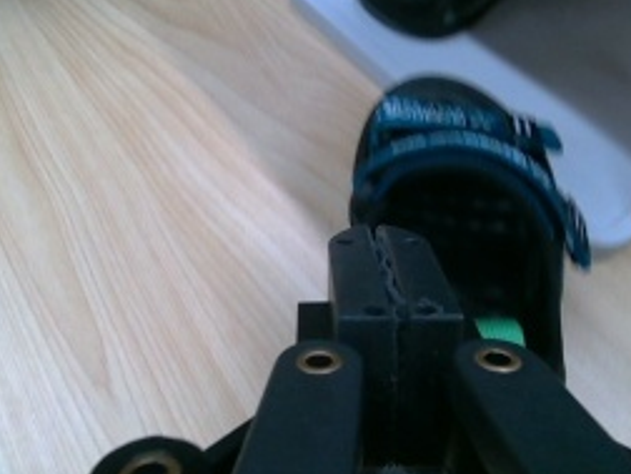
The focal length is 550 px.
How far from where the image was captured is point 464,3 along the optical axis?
291 millimetres

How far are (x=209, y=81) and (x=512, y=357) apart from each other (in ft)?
0.820

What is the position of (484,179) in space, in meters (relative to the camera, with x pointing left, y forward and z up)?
(-0.050, 0.160, 0.017)

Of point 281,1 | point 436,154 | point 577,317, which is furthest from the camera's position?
point 281,1

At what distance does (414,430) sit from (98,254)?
186 millimetres

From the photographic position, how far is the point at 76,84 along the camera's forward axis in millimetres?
284

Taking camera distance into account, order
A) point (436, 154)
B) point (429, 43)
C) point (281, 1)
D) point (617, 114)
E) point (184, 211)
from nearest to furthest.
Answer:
point (436, 154) < point (184, 211) < point (617, 114) < point (429, 43) < point (281, 1)

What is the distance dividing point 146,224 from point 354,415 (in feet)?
0.646

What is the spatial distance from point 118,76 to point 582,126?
23.9 centimetres

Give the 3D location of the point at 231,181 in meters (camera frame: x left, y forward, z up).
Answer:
(0.039, 0.255, 0.026)

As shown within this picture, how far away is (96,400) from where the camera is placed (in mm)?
202

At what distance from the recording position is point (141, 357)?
21.0 centimetres

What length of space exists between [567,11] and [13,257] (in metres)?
0.320

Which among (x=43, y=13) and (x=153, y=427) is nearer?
(x=153, y=427)

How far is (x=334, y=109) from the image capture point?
0.280 meters

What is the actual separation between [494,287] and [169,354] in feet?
0.407

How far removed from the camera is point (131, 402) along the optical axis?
20.1 centimetres

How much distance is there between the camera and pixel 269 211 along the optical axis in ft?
0.809

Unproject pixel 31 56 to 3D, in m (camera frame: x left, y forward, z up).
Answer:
(0.154, 0.295, 0.098)

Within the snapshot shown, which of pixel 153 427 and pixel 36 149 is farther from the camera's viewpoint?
pixel 36 149

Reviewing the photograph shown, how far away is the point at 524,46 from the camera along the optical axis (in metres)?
0.295

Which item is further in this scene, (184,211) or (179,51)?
(179,51)

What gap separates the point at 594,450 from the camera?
5.5 cm
